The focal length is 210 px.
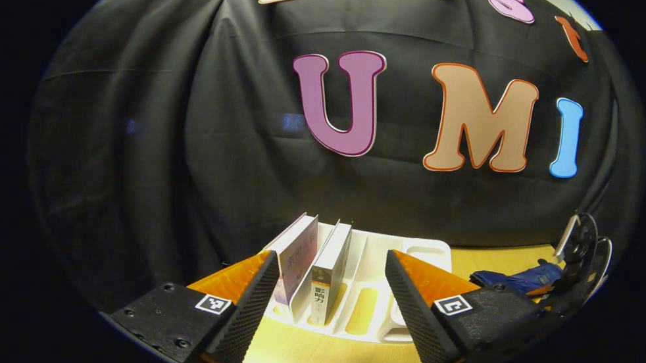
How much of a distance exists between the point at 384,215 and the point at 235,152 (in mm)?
520

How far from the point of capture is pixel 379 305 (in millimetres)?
382

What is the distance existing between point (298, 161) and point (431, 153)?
1.288 ft

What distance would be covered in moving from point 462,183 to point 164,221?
2.812 feet

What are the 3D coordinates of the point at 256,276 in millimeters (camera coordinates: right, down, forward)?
(-39, 63, 107)

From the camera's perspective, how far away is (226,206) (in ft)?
2.134

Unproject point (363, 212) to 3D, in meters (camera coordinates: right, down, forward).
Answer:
(0.124, 0.109, 0.640)

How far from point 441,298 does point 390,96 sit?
0.507 meters

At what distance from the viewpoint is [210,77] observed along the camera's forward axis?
49.8 cm

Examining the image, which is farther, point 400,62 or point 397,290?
point 400,62

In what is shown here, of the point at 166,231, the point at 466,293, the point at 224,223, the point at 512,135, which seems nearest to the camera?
the point at 466,293

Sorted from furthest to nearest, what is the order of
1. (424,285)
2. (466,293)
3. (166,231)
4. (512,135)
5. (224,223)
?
(224,223) > (166,231) > (512,135) > (424,285) > (466,293)

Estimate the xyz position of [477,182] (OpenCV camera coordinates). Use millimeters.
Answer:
(418, 13, 463)

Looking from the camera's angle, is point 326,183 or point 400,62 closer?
point 400,62

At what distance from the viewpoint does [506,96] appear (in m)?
0.338

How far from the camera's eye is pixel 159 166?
0.452m

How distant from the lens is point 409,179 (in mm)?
533

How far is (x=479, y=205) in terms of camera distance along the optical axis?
0.488 meters

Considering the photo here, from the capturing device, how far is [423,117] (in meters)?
0.449

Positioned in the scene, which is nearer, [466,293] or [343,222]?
[466,293]

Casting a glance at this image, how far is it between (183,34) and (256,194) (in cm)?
67.2

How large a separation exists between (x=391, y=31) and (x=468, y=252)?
0.806 meters

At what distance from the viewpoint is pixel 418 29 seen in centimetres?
37.3
